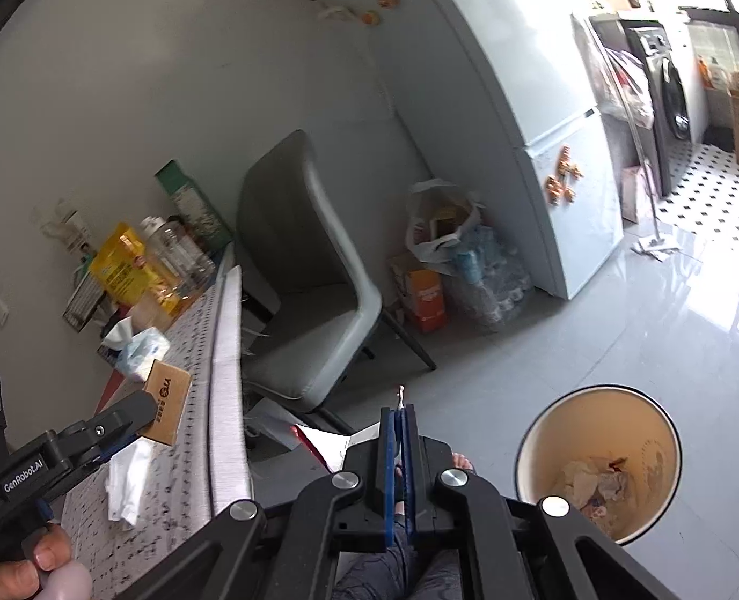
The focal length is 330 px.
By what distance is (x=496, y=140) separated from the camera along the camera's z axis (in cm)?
78.6

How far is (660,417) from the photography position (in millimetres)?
291

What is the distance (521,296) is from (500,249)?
0.666ft

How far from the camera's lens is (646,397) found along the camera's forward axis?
1.046 ft

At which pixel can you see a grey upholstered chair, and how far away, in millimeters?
[307, 284], 1063 millimeters

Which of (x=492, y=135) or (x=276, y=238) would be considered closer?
(x=492, y=135)

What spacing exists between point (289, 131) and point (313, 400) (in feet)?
2.85

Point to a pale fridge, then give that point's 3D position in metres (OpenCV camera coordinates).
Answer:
(543, 140), at (0.460, -0.448, 0.730)

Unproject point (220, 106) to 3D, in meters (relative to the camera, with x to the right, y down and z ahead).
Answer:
(-0.506, -0.659, 0.888)

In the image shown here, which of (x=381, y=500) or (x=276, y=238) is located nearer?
(x=381, y=500)

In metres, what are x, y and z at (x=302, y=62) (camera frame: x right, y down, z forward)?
(-0.244, -0.826, 0.907)

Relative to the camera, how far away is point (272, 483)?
3.639ft

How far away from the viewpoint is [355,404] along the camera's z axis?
3.930 feet

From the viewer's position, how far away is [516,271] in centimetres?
105.6

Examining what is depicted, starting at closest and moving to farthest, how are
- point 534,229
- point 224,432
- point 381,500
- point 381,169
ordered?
point 381,500 < point 224,432 < point 534,229 < point 381,169

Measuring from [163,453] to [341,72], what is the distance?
1188mm

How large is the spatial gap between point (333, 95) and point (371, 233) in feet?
1.79

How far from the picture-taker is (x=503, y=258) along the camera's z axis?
1024 mm

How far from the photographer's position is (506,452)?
767 mm
